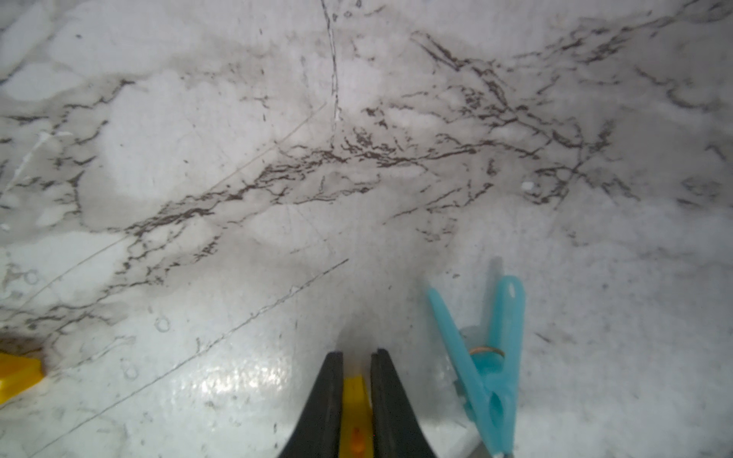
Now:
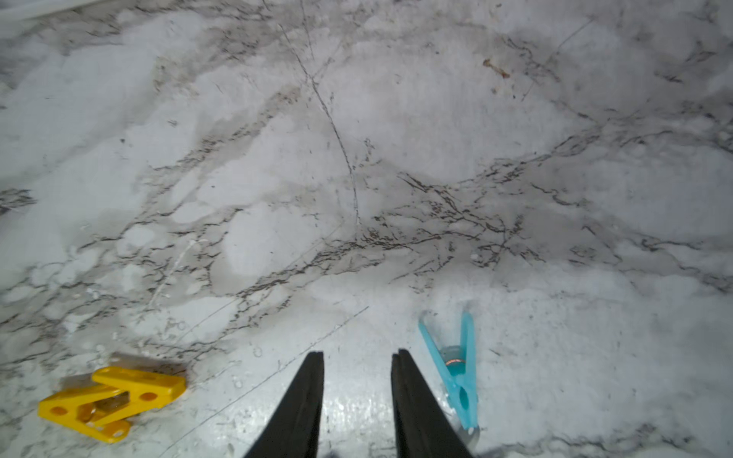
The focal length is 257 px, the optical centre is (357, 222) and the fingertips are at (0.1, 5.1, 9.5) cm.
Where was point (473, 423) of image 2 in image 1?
[505, 446]
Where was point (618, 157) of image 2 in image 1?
out of view
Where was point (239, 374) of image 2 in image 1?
[132, 357]
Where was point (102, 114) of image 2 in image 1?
out of view
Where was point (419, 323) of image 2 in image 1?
[428, 289]
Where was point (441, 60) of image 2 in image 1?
out of view
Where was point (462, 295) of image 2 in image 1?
[502, 248]
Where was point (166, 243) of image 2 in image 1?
[1, 135]
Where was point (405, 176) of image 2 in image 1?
[423, 40]
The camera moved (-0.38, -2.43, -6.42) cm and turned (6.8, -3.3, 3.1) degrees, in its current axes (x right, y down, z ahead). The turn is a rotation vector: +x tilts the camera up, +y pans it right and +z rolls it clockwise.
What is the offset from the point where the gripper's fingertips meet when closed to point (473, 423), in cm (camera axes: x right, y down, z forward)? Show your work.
In image 1: (505, 446)
Lens distortion: small
Corrected for the turn = (505, 446) rotated by (-6.8, 3.3, -3.1) degrees = (561, 507)
Shift in x = 561 - 473 = 88 px
Pixels from centre = 561 - 357 = 204 px
Depth = (focal length * move right - pixels from centre * move ahead) / shift = (257 * (-0.38) - 204 * (-6.42)) / 88 = (-97.66 - (-1309.68)) / 88 = 1212.02 / 88 = 13.8 cm
Right of the camera: about 6.3 cm
Down from the camera: about 10.1 cm
From the fingertips = (right, down, depth) - fingertips = (6.3, 10.1, 13.8) - (0.1, 5.1, 9.5) = (6.2, 5.0, 4.3) cm
Would the fingertips close on that exact spot? no
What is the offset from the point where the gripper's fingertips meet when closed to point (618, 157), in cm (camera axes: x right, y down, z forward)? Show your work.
In image 1: out of view, so can't triangulate
Depth: about 15.2 cm
Right of the camera: about 15.5 cm
Down from the camera: about -3.6 cm
From the fingertips = (right, down, depth) - fingertips = (15.5, -3.6, 15.2) - (0.1, 5.1, 9.5) = (15.4, -8.7, 5.7) cm
Would the fingertips close on that exact spot? no
